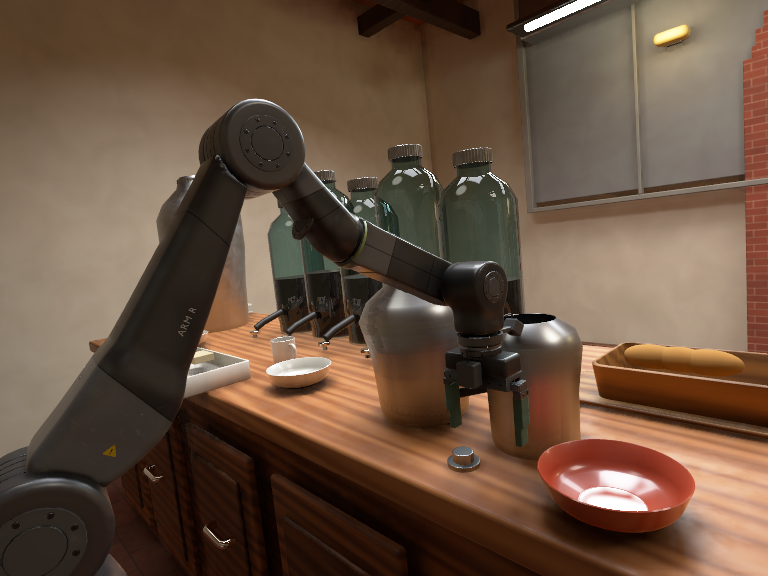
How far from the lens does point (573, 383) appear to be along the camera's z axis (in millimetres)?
759

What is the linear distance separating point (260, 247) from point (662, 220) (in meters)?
3.900

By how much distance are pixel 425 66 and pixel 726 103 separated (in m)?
3.561

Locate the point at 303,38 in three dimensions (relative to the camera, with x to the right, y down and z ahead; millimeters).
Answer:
(-853, -2645, 4794)

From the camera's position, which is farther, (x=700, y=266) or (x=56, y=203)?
(x=700, y=266)

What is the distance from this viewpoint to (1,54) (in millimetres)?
3114

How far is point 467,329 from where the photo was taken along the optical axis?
672 mm

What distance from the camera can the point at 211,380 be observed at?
53.41 inches

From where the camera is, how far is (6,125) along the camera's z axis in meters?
3.135

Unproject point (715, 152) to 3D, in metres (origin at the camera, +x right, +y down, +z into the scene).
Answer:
(2.833, -1.158, 3.865)

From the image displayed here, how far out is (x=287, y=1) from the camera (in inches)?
183.36

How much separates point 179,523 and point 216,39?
406.6 centimetres

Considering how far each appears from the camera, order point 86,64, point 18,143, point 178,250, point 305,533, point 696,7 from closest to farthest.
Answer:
point 178,250 → point 305,533 → point 18,143 → point 86,64 → point 696,7

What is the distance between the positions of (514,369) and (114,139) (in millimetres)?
3960

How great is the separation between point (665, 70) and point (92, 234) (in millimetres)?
5032

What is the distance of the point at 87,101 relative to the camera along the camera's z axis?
3462mm

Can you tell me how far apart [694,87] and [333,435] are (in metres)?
4.546

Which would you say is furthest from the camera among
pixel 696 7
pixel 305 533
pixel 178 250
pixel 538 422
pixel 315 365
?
pixel 696 7

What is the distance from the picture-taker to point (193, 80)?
4.009 m

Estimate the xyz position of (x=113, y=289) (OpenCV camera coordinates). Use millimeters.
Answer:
(-2148, 12, 3591)

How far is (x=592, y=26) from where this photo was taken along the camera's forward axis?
4414 millimetres

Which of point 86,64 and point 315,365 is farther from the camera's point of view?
point 86,64

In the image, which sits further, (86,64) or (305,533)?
(86,64)
